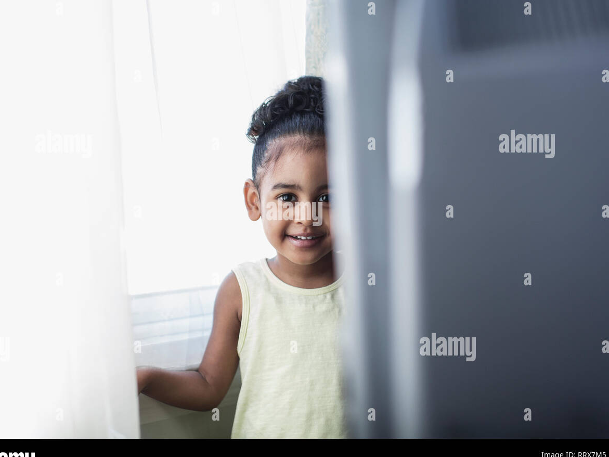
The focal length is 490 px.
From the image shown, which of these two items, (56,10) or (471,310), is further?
(471,310)

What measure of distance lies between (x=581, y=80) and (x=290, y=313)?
646mm

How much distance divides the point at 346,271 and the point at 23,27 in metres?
0.57

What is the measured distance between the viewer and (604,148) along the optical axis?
84 centimetres

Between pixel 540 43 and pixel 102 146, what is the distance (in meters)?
0.71

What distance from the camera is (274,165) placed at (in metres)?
0.91

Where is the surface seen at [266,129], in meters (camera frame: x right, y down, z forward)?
(-0.07, -0.19, 0.93)

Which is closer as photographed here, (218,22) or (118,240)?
(118,240)

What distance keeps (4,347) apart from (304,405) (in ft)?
1.66

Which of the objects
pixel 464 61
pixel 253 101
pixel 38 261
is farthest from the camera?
pixel 253 101

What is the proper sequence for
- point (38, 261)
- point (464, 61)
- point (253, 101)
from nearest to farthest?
1. point (38, 261)
2. point (464, 61)
3. point (253, 101)

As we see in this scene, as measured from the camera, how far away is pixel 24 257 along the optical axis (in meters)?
0.65

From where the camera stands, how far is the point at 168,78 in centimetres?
87

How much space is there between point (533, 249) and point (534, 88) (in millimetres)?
266

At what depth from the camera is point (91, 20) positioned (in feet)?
2.21

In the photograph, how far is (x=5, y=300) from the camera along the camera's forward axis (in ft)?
2.13

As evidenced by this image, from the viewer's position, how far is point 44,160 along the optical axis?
65 centimetres

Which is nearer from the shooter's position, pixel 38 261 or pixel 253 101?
pixel 38 261

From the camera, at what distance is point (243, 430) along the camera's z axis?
3.03 feet

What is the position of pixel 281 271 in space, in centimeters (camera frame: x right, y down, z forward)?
(-5, 9, 98)

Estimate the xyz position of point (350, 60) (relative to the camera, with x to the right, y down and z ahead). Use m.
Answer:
(0.07, -0.26, 0.76)

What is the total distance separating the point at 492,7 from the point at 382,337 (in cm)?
56

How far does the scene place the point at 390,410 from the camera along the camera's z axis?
0.79 metres
